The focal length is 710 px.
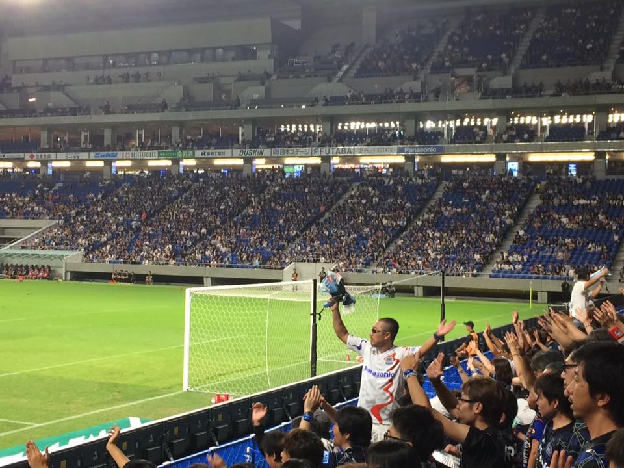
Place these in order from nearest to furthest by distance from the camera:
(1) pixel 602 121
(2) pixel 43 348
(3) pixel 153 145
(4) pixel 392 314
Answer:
(2) pixel 43 348, (4) pixel 392 314, (1) pixel 602 121, (3) pixel 153 145

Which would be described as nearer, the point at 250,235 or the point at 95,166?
the point at 250,235

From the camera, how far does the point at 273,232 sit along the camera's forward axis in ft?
167

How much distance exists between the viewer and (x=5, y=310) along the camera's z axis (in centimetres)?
2952

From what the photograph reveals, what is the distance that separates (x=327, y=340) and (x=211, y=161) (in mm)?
45734

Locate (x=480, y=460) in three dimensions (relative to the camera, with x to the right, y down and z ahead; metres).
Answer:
(1.07, 1.44, 4.55)

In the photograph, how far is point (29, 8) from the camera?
6938 cm

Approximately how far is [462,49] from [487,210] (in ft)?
60.5

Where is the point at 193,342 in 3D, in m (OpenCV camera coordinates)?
(-3.51, 3.22, 21.14)

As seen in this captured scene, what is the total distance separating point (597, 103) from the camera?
4791cm

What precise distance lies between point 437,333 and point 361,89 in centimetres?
5526

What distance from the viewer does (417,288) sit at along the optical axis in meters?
40.8

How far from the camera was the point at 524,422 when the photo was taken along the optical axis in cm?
669

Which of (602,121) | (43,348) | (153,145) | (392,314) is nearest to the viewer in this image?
(43,348)

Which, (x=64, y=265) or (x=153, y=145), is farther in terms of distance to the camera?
(x=153, y=145)

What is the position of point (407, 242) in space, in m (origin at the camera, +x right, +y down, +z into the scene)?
(6.04, 0.52, 45.31)

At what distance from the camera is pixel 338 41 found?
224ft

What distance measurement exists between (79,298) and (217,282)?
12924mm

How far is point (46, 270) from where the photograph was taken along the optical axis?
50.6 meters

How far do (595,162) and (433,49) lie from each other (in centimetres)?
1842

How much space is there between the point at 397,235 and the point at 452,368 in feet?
111

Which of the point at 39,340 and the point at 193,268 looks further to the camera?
the point at 193,268

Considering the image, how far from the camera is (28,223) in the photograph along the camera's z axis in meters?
59.3
